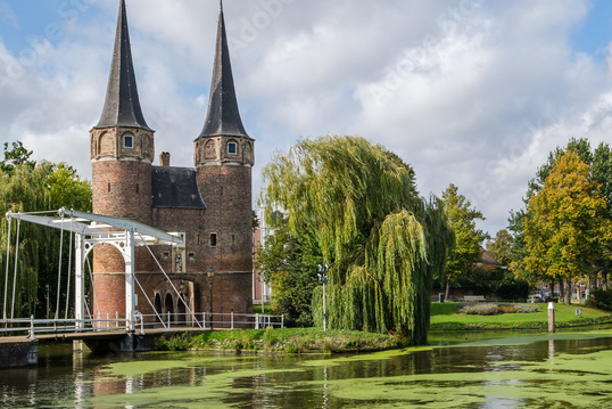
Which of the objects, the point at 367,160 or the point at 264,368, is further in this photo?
the point at 367,160

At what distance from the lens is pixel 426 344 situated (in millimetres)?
29371

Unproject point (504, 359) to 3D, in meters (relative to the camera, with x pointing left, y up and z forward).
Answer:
(-6.08, -4.74, 22.63)

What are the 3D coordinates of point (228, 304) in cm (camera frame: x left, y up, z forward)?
(408, -531, 4013)

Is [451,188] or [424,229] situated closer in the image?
[424,229]

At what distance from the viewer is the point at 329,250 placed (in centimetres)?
2883

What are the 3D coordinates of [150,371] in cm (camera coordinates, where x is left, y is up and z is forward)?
(447, -485, 2206)

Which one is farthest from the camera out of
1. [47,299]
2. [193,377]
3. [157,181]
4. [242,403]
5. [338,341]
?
[157,181]

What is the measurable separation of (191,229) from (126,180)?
455 cm

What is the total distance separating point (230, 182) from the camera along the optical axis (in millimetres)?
40801

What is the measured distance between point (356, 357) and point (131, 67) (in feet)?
69.3

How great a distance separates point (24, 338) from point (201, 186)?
1751cm

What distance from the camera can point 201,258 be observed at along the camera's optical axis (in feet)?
135

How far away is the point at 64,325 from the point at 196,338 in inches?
224

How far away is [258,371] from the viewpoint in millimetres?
21118

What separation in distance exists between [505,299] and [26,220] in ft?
141

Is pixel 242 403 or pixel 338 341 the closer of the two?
pixel 242 403

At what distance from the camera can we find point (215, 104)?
136ft

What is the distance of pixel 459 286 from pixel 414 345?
113 feet

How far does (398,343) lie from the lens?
28.3 m

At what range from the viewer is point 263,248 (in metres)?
42.4

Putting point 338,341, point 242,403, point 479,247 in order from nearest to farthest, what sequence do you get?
point 242,403 → point 338,341 → point 479,247

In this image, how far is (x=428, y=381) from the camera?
17.5 metres
